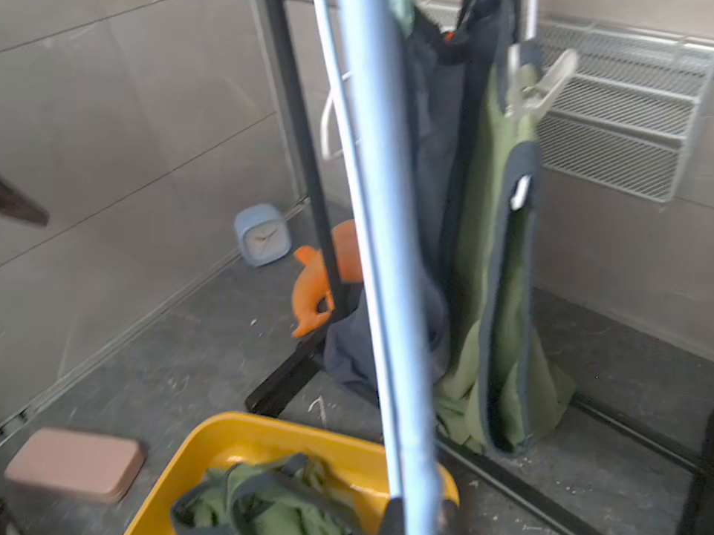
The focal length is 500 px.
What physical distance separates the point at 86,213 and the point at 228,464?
0.445m

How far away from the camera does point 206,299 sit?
0.954 m

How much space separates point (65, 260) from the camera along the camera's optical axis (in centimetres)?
87.5

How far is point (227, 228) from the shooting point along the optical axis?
1.088m

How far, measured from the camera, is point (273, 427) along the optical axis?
0.660m

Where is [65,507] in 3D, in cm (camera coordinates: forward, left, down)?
(71.8, 36.0, 28.2)

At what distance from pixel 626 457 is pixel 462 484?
222 mm

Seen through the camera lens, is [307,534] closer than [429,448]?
No

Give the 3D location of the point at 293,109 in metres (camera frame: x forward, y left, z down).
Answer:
(0.603, 0.070, -0.177)

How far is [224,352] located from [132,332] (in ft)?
0.580

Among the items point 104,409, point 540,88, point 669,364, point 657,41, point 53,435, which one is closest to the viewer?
point 540,88

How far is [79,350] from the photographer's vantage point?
0.948 metres

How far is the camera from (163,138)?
35.89 inches

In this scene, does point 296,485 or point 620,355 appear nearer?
point 296,485

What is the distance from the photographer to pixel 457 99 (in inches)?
14.57

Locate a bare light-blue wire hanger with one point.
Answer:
(384,224)

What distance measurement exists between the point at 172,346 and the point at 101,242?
0.661 ft

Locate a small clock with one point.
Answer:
[262, 234]

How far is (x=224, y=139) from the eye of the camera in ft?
3.289
